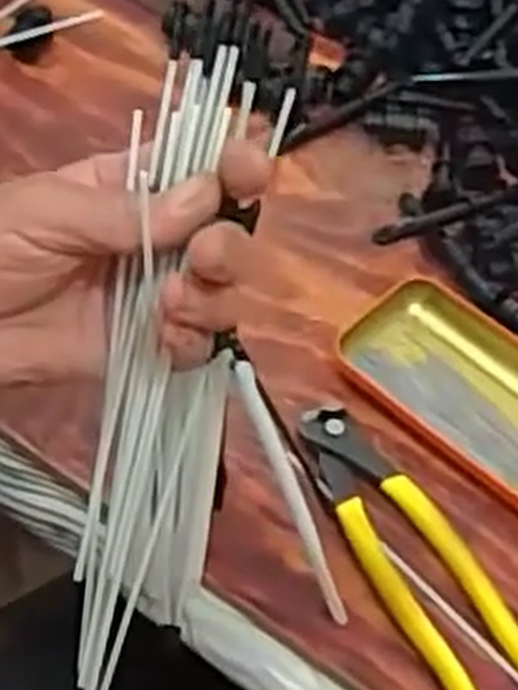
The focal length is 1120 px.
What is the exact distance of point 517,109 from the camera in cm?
68.2

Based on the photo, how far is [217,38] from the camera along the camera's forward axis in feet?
1.251

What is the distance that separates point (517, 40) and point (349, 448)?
311 millimetres

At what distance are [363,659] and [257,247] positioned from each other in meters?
0.257

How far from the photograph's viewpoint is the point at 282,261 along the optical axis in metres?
0.645

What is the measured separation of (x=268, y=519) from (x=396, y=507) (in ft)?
0.205

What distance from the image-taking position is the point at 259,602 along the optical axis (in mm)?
510

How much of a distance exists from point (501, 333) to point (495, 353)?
0.038 feet

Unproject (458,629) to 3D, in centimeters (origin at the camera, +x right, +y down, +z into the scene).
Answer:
(9.1, 12.9, 49.8)

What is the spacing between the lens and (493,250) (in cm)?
62.0

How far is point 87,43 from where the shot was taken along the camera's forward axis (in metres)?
0.755

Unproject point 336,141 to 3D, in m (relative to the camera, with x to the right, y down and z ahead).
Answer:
(0.048, -0.125, 0.703)

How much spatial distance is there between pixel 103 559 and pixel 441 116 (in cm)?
39.0

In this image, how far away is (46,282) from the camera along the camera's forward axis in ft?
1.259

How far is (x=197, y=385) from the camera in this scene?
431 millimetres

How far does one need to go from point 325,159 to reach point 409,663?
1.080 ft

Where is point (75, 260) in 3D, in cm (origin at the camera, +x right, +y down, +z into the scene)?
(-6.3, -2.8, 38.8)

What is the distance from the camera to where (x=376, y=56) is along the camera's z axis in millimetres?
737
